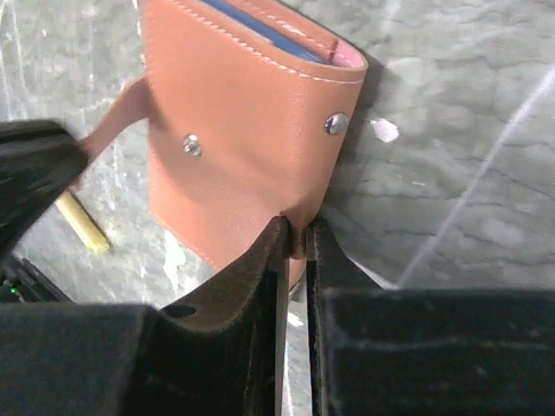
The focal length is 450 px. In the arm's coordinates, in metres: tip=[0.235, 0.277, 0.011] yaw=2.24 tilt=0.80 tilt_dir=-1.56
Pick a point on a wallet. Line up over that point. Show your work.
Wallet: at (248, 117)
Where the gripper would land: (316, 218)
Gap right in the picture ~ -0.012 m
Gap up in the picture ~ 0.038 m
Picture right, in the arm's axes = (cos(yaw), sin(yaw)) = (cos(2.24), sin(2.24)) = (-0.620, 0.784)
Picture up, in the arm's axes = (-sin(yaw), cos(yaw)) = (-0.784, -0.620)
Move = gap right * picture right + gap up * picture up = -0.012 * (-0.620, 0.784) + 0.038 * (-0.784, -0.620) = (-0.022, -0.033) m
New position = tip + move = (0.235, 0.277) + (-0.022, -0.033) = (0.213, 0.244) m
Distance to move = sqrt((-0.022)**2 + (-0.033)**2) = 0.040 m
Lined up already (within 0.02 m)? 0.040 >= 0.02, so no
